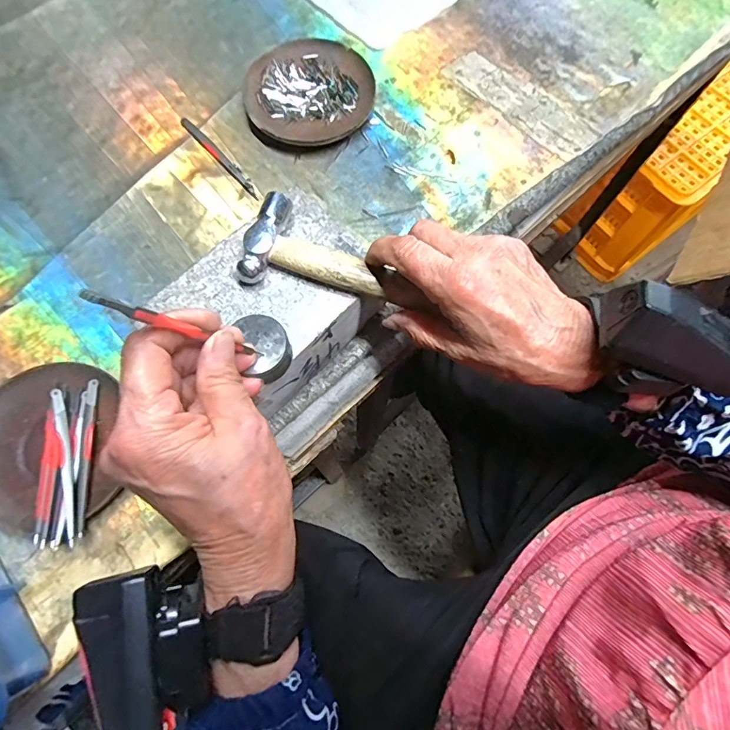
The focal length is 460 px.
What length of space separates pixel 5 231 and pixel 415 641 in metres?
0.467

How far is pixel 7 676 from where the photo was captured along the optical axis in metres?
0.245

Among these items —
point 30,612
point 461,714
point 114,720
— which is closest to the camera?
point 114,720

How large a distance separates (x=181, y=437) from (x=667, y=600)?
213 mm

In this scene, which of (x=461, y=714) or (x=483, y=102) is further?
(x=483, y=102)

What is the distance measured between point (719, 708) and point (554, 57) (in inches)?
19.92

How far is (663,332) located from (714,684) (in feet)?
0.429

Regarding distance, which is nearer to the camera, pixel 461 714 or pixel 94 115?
pixel 461 714

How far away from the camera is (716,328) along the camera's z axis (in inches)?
8.01

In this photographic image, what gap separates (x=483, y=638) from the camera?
0.909ft

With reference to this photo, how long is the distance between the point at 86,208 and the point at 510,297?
35.8 cm

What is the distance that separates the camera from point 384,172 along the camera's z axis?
40.2 centimetres

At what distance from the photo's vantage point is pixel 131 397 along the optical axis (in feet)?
0.611

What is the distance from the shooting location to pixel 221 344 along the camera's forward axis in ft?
0.731

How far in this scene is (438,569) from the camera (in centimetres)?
81.4

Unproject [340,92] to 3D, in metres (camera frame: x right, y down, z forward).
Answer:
(-0.022, -0.245, 0.415)

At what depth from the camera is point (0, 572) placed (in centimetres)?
29.8

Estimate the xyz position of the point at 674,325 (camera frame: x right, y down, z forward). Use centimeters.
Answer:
(13.0, -1.6, 19.4)

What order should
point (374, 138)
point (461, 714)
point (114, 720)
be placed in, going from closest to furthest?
point (114, 720) → point (461, 714) → point (374, 138)

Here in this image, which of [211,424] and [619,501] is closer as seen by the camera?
[211,424]

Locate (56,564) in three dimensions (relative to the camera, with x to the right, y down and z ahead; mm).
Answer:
(-204, 132, 305)

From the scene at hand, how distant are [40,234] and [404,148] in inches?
12.36

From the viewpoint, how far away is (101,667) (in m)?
0.171
